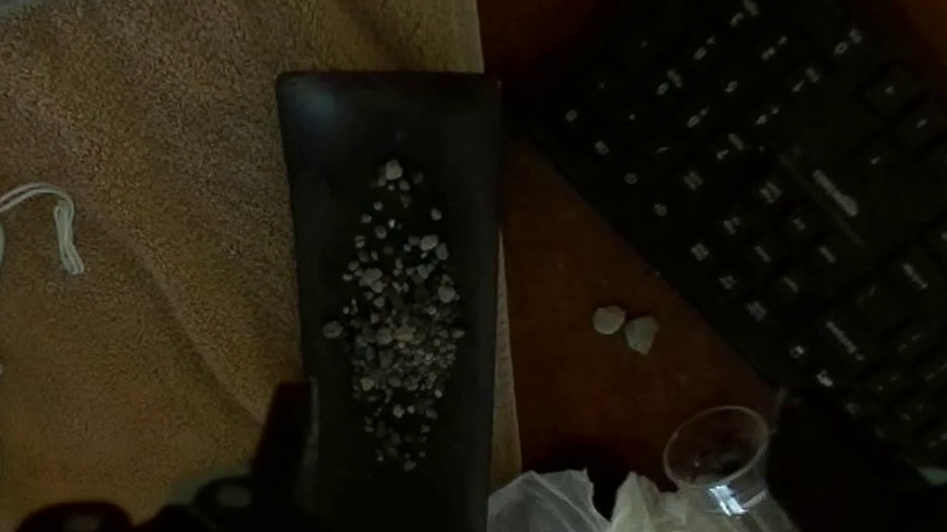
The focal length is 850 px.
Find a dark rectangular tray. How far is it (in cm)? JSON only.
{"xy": [389, 119], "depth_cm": 37.8}
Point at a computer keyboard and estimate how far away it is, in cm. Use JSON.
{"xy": [836, 196], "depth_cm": 35.7}
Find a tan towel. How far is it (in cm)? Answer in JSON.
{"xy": [164, 253], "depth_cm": 44.2}
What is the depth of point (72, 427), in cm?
51.0
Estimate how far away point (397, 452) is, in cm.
45.3
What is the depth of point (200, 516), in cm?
11.2
